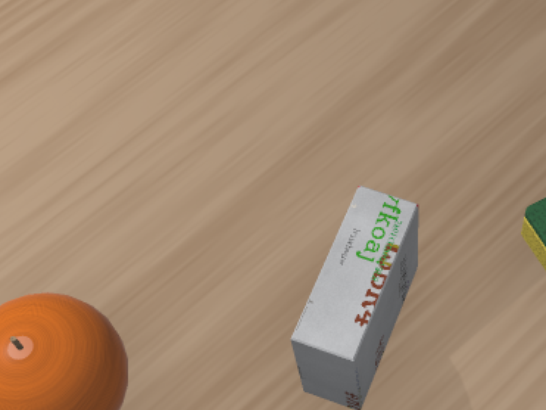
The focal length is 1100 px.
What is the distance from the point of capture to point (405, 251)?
0.507 metres

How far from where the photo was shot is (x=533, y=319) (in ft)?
1.774

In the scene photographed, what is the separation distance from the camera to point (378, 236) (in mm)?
494

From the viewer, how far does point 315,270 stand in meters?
0.567

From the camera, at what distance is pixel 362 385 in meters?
0.510

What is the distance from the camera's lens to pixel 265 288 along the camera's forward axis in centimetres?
56.5

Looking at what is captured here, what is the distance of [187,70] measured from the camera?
0.636m

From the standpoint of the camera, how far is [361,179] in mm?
590

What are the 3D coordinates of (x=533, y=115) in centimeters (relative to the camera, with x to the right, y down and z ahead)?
(14.4, -4.9, 59.8)
